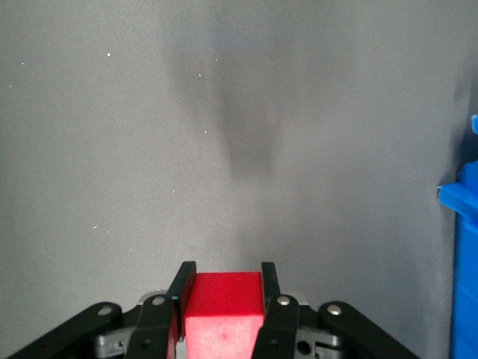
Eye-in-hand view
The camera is 24.2 centimeters above the table.
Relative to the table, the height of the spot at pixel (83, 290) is 0.0 centimeters.
